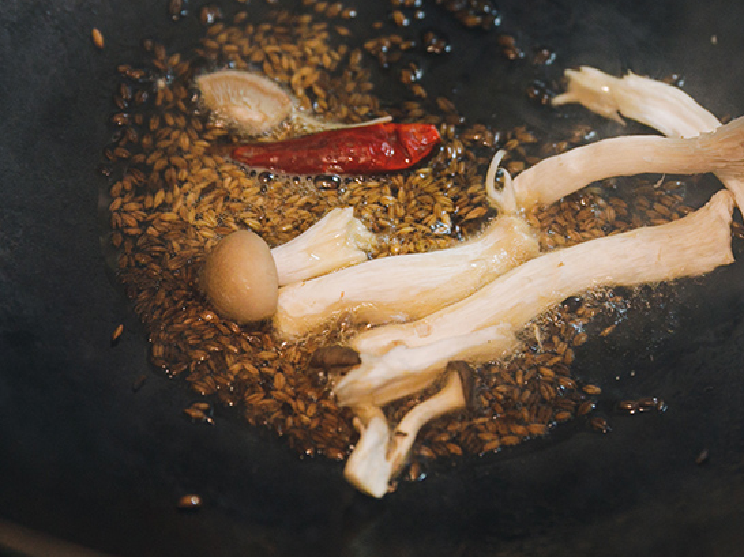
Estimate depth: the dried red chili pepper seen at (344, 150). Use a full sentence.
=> From the viewpoint of this photo, the dried red chili pepper seen at (344, 150) is 0.273 metres away.
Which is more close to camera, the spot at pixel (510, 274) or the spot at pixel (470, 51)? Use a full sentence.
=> Between the spot at pixel (510, 274) and the spot at pixel (470, 51), the lens is nearest to the spot at pixel (510, 274).
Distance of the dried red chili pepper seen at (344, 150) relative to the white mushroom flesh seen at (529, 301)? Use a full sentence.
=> In the real scene, the white mushroom flesh seen at (529, 301) and the dried red chili pepper seen at (344, 150) are separated by 0.057 metres, point to point.
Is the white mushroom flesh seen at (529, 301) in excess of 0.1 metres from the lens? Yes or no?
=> yes
